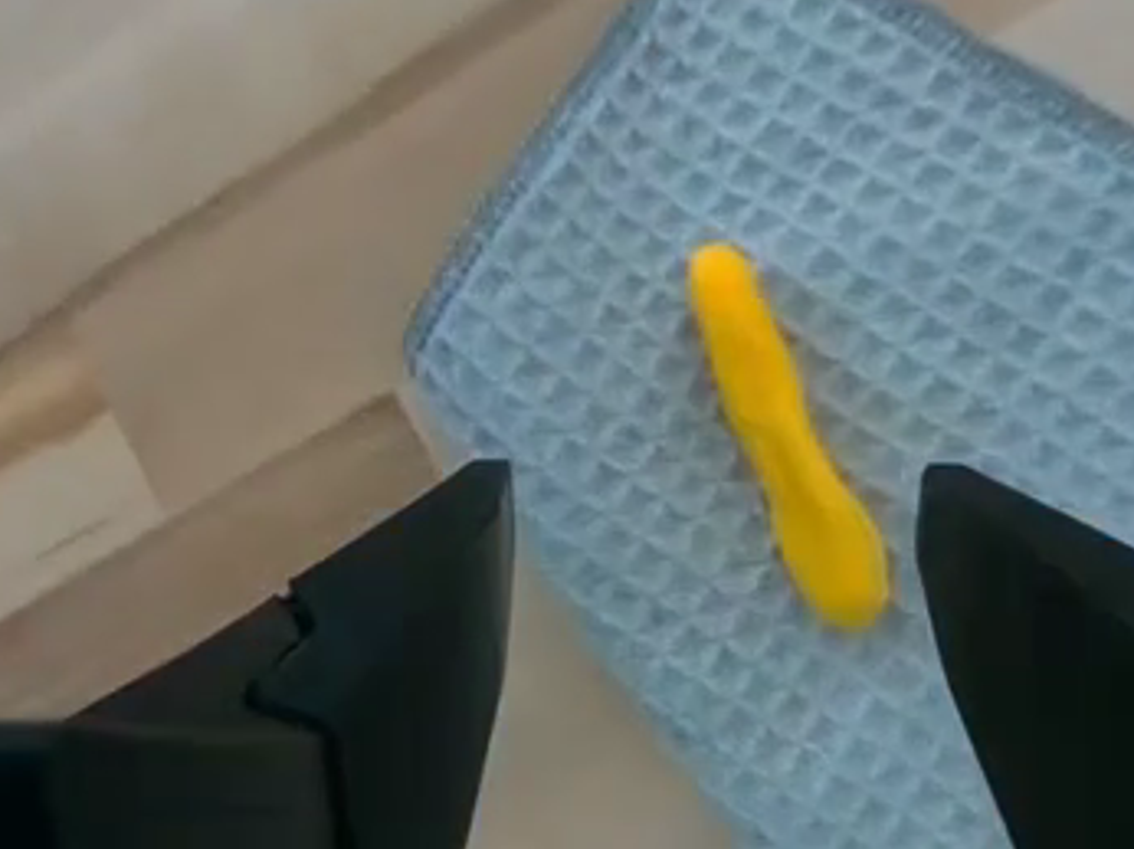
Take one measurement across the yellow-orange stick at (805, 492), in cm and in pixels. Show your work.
Real span ≈ 8.4 cm
Opposite edges: (691, 253), (869, 625)
Span in the image = √((869 − 691)² + (625 − 253)²) = 412 px
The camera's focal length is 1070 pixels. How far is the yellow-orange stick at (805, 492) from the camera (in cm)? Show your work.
Depth = focal length × real span ÷ span in the image = 1070 × 8.4 ÷ 412 = 21.8 cm
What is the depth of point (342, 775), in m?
0.060
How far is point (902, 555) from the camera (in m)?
0.224
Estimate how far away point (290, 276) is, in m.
0.252
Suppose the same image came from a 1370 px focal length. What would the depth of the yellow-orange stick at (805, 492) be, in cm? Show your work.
Depth = focal length × real span ÷ span in the image = 1370 × 8.4 ÷ 412 = 27.9 cm
